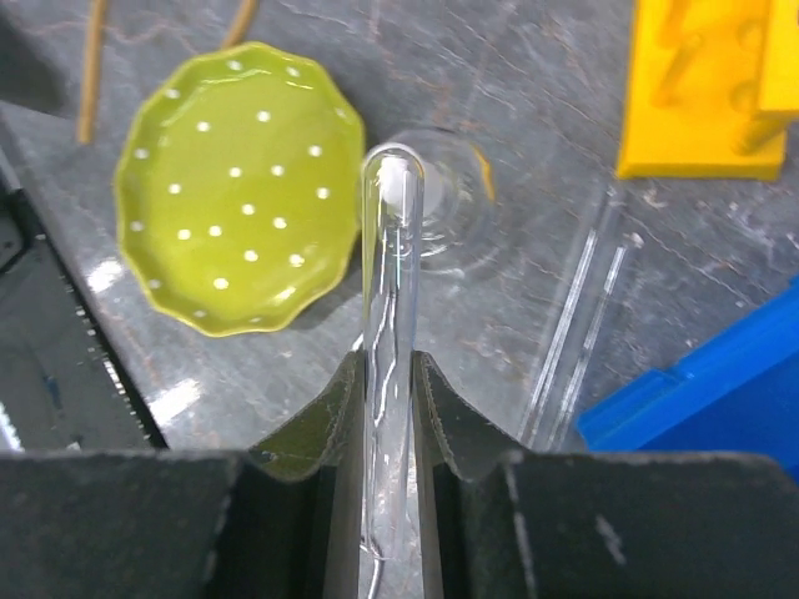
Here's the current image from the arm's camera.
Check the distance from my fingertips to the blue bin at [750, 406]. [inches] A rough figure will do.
Around 9 in.
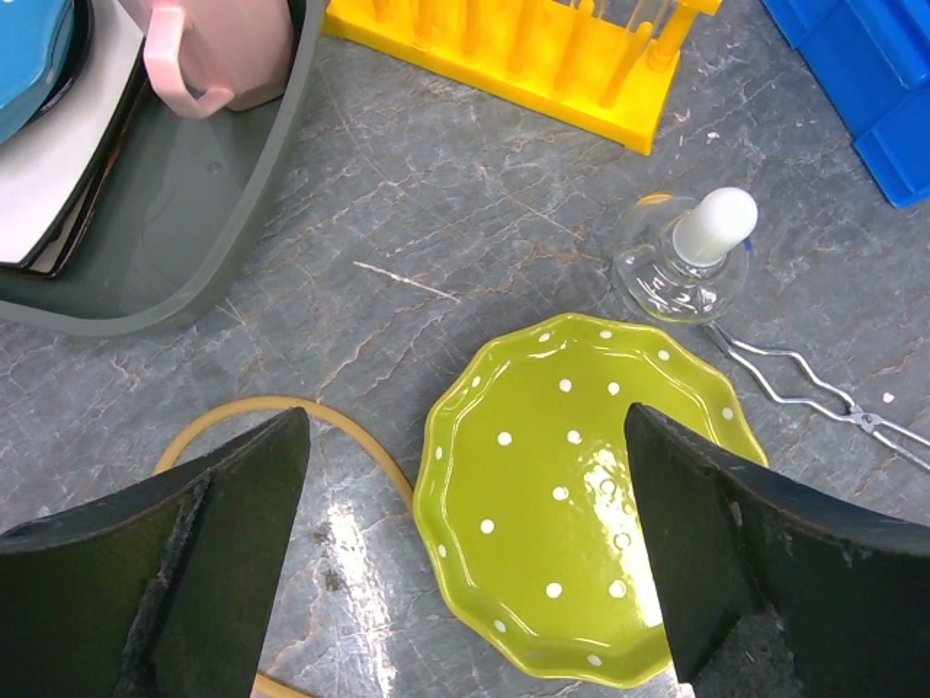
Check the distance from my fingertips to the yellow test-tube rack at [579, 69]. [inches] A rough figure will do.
Around 12 in.
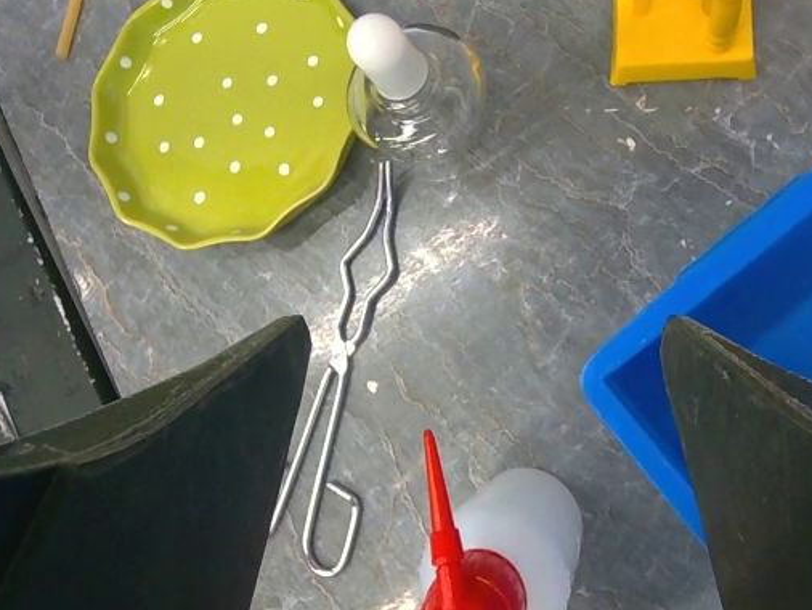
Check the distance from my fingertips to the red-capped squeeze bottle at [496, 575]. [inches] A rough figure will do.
Around 4 in.
